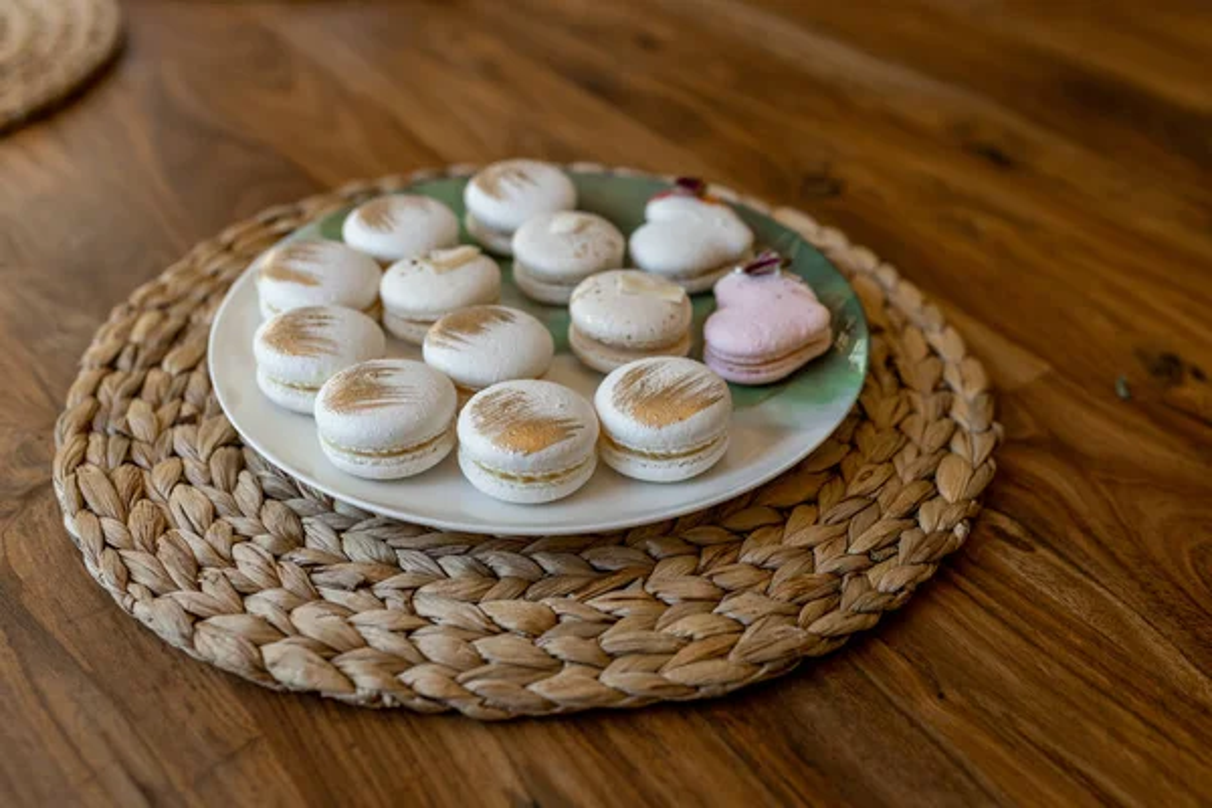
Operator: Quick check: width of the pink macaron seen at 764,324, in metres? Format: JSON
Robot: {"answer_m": 0.048}
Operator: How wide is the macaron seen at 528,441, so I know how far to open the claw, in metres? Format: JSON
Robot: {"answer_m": 0.048}
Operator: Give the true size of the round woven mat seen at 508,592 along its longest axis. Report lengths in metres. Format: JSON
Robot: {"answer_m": 0.324}
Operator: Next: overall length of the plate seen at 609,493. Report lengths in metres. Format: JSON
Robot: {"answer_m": 0.237}
